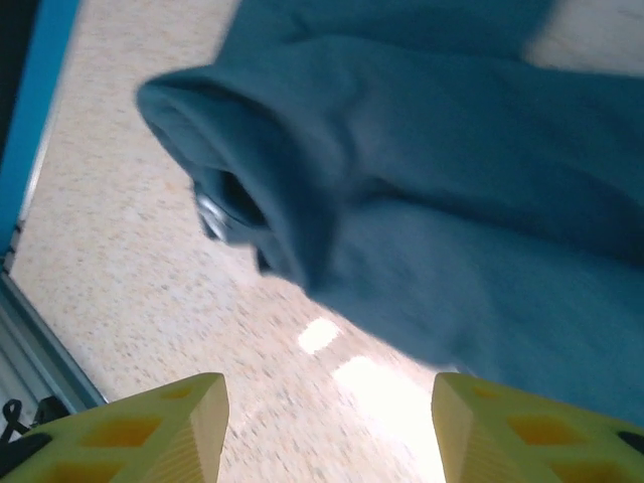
<question>Give the sideways, vertical and forward/back distances from the fingertips to the cloth at pixel (x=446, y=188). Measure in mm. Digits only. Positive means left and up and forward.</question>
<answer>(-48, 22, 87)</answer>
